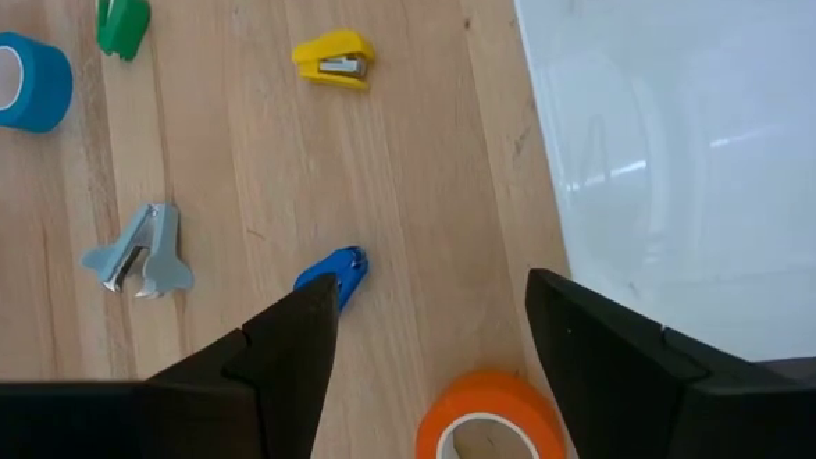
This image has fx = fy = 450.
1. Please give the horizontal and the vertical move that line up the jaws with the yellow staple remover at pixel x=334, y=60.
a) 3.7 cm to the left; 4.8 cm down b) 3.7 cm to the right; 4.8 cm up c) 3.7 cm to the left; 4.8 cm up d) 3.7 cm to the right; 4.8 cm down
c
